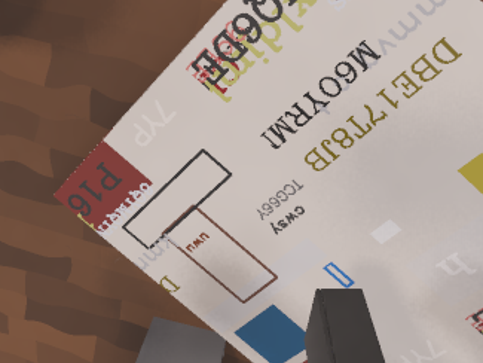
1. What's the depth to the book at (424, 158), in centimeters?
15.6 centimeters.
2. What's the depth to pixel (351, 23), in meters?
0.142 meters.
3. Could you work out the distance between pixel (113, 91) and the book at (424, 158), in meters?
0.084 meters.
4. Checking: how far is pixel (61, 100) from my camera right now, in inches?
6.8 inches.
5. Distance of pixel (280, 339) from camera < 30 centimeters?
Yep.
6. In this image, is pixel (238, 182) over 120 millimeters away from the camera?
Yep.
